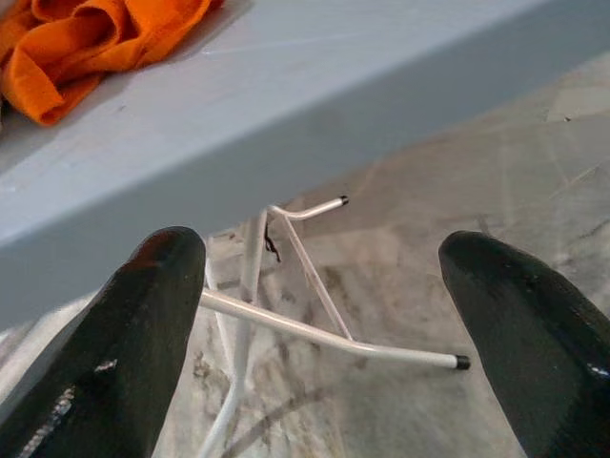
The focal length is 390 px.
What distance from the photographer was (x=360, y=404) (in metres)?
0.796

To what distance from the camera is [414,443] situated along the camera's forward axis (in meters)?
0.729

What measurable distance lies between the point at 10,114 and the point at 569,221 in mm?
1069

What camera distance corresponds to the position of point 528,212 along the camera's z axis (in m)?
0.979

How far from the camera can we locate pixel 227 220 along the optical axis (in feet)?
0.520

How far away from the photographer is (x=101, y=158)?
0.537ft

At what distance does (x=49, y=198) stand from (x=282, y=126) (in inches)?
3.82

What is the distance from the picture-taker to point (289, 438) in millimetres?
788

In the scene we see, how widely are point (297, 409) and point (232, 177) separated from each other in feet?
2.553

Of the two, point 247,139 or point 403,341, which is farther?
point 403,341

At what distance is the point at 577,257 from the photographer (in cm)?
87.0

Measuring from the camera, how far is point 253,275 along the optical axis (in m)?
0.537

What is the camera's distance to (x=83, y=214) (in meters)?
0.143

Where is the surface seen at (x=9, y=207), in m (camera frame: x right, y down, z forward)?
(-0.123, -0.010, 0.158)

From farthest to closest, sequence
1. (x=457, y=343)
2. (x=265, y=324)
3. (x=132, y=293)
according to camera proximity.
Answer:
(x=457, y=343)
(x=265, y=324)
(x=132, y=293)

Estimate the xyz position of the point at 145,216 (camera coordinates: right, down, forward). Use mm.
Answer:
(-63, -6, 148)

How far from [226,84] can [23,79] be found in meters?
0.111

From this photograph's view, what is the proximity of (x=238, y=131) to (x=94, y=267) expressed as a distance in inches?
3.04

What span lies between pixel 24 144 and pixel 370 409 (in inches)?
30.12

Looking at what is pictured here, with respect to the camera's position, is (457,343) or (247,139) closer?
(247,139)

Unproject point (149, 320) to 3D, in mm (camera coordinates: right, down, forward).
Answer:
(-27, 15, 66)

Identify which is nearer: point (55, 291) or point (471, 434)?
point (55, 291)

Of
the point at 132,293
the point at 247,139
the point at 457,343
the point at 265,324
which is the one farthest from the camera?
the point at 457,343
